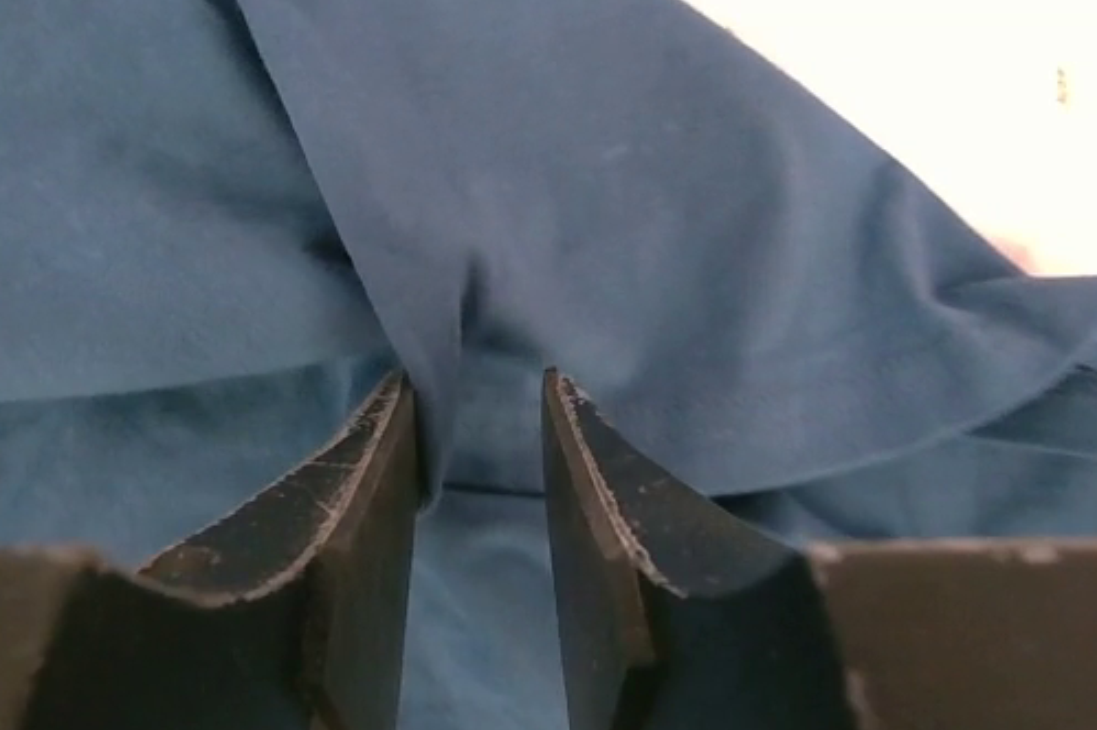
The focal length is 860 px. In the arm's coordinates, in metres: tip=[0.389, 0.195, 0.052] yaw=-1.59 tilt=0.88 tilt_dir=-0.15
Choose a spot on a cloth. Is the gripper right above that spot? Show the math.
Cloth: at (209, 108)
Going straight down, the gripper lands at: (466, 383)
Offset right in the picture ≈ -0.049 m
Offset up in the picture ≈ 0.052 m
Picture right, in the arm's axes = (cos(yaw), sin(yaw)) = (cos(-1.59), sin(-1.59)) = (-0.019, -1.000)
Picture up, in the arm's axes = (-sin(yaw), cos(yaw)) = (1.000, -0.019)
Move = offset right · picture right + offset up · picture up = -0.049 · (-0.019, -1.000) + 0.052 · (1.000, -0.019) = (0.053, 0.048) m
New position = tip + move = (0.389, 0.195) + (0.053, 0.048) = (0.442, 0.243) m
Distance to move = √(0.053² + 0.048²) = 0.072 m
Lined up (within 0.02 m)? 0.072 ≥ 0.02, so no
